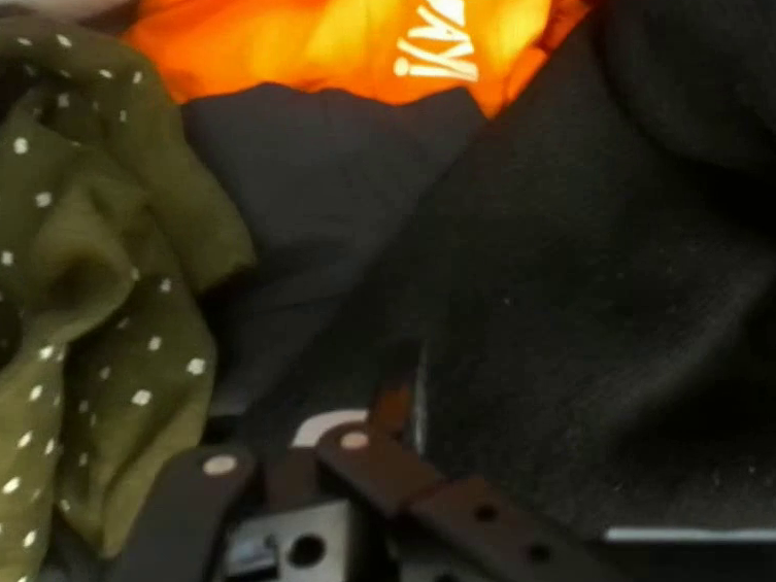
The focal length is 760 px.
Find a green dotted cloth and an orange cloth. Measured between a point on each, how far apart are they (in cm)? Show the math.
Green dotted cloth: at (104, 258), depth ≈ 18.3 cm
Orange cloth: at (464, 0), depth ≈ 19.3 cm
Offset in the image plane ≈ 10.9 cm
Depth offset = 19.3 − 18.3 = 1.0 cm
Distance = √(offset in the image plane² + depth offset²) = √(10.9² + 1.0²) = 10.9 cm
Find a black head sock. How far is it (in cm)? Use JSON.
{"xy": [587, 258], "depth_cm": 18.6}
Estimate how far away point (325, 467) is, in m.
0.11
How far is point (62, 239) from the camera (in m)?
0.18
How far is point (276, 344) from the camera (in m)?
0.20
